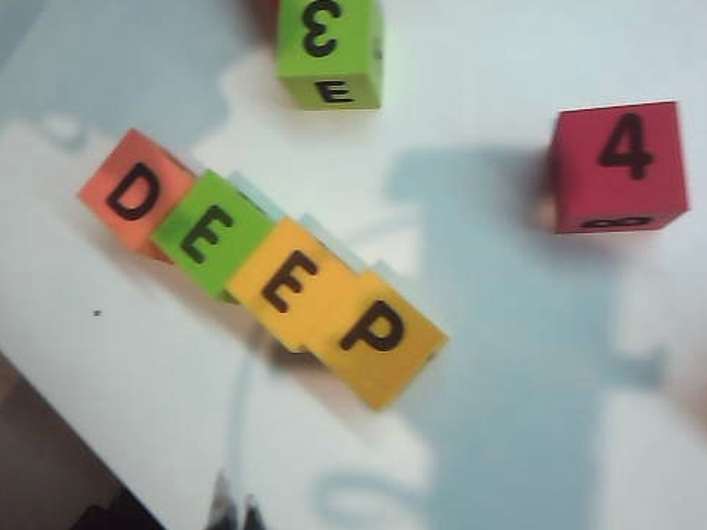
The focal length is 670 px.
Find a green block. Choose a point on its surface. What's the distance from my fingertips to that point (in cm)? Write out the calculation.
Where the fingertips would meet: pixel (238, 518), depth ~ 9.6 cm
Green block: pixel (329, 61), depth ~ 34.8 cm
Forward = object depth - fingertip depth = 34.8 - 9.6 = 25.2 cm
Right of the fingertips ~ 2.4 cm
Down from the fingertips ~ -13.9 cm
Total distance = sqrt(forward**2 + right**2 + down**2) = sqrt(25.2**2 + 2.4**2 + (-13.9)**2) = 28.9 cm
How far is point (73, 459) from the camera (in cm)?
125.0
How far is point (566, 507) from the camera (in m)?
0.339
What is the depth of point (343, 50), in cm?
34.7
